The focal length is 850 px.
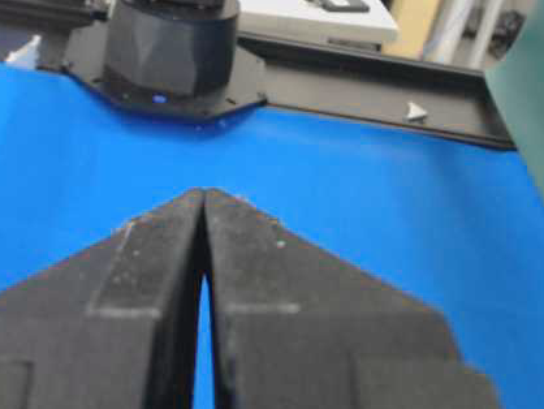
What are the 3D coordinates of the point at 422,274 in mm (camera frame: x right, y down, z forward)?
(114, 53, 659)

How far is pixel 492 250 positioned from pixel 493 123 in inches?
9.00

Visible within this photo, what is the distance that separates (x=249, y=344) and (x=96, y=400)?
16 mm

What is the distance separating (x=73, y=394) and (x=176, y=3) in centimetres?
70.6

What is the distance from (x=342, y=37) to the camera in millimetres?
1124

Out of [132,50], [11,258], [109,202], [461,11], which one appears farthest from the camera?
[461,11]

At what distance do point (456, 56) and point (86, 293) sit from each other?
238.7cm

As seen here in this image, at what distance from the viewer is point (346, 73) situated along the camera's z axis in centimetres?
90.1

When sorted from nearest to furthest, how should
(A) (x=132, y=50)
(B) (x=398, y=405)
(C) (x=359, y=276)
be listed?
(B) (x=398, y=405)
(C) (x=359, y=276)
(A) (x=132, y=50)

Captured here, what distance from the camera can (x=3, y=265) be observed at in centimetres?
55.1

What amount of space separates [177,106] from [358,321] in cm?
67.5

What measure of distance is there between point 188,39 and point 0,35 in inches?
8.32

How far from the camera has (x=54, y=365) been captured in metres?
0.079

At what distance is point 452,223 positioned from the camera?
722 mm

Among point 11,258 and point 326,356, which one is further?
point 11,258

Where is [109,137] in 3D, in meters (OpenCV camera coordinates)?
(-0.138, -0.057, 0.713)

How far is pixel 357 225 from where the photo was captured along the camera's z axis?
69.1 centimetres

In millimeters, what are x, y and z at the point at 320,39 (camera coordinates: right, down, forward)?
(64, -218, 1120)

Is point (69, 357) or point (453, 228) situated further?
point (453, 228)

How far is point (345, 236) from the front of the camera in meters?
0.677

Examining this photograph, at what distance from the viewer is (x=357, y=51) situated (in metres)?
0.923

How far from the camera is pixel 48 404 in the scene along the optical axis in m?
0.077
